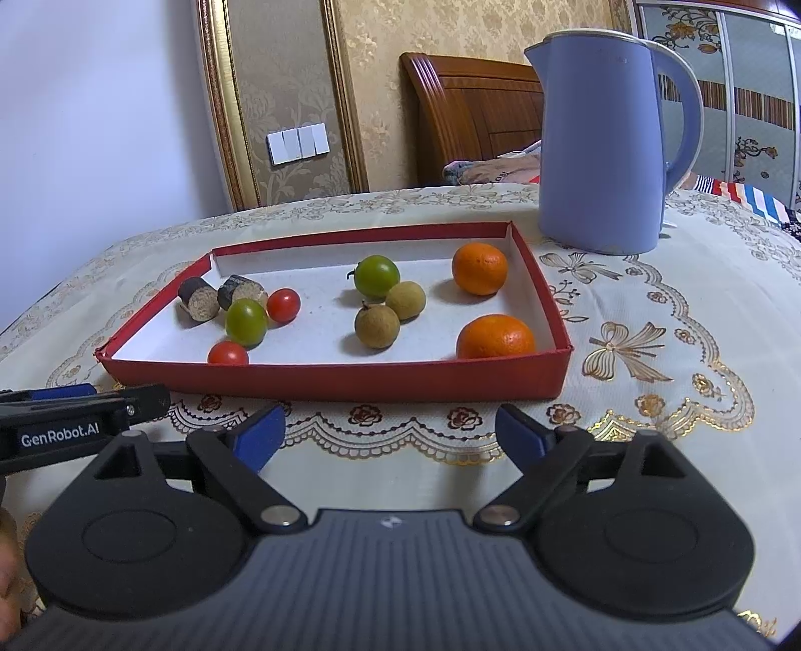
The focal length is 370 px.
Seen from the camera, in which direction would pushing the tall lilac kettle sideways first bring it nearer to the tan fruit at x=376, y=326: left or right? left
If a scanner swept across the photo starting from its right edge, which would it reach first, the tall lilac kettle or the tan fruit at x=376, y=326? the tall lilac kettle
